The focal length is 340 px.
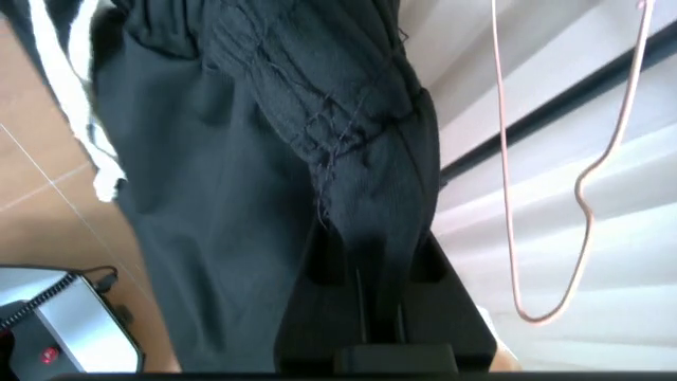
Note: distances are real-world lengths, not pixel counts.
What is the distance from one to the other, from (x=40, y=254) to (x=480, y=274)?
4.558 ft

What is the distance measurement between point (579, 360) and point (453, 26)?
3.693 ft

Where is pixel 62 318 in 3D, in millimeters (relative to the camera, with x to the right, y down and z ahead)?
(-588, 269, 724)

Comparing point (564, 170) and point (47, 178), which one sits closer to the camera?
point (564, 170)

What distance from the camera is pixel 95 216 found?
1.027 metres

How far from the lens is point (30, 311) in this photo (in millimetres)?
709

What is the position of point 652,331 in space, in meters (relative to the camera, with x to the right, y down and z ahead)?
(0.786, 0.346, 0.841)

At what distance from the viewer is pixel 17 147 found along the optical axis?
99.3 cm

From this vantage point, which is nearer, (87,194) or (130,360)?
(130,360)

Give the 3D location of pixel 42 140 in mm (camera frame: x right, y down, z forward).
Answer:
(-892, -159, 1023)

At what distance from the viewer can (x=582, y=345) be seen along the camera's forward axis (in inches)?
41.53

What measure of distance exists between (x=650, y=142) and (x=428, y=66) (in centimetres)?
44.7

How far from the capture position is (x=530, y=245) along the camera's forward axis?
3.149 ft

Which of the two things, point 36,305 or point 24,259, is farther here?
point 24,259

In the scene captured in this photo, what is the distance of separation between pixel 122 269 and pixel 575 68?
123.0 cm

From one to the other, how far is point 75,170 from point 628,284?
155.0 cm

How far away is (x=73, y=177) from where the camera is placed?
1.032m

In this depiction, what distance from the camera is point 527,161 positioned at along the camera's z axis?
805 millimetres

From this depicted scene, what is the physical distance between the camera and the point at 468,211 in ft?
3.510

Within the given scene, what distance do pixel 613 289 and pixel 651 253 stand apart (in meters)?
0.174

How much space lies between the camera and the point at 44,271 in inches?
28.84
